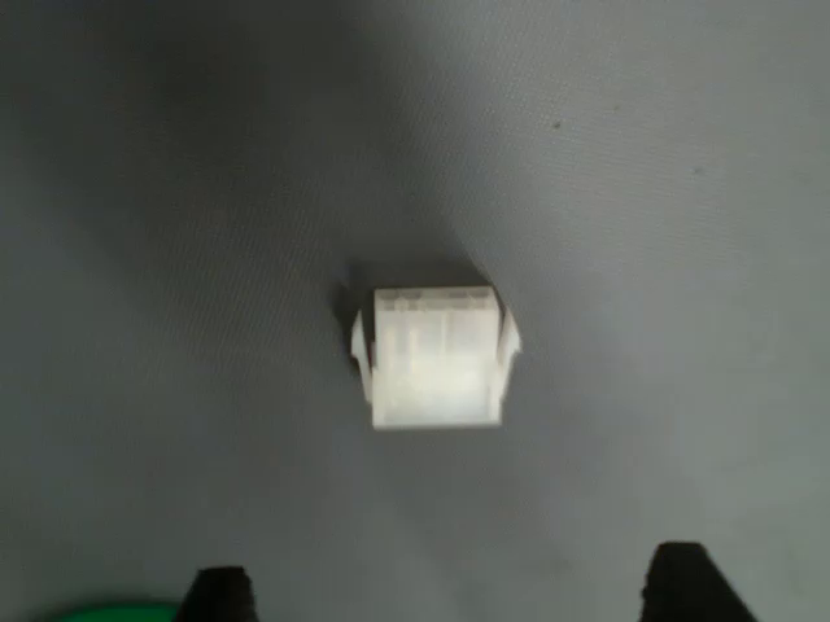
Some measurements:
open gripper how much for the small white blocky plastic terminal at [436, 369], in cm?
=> around 3.1 cm
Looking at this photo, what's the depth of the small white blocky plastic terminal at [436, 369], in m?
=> around 0.152 m
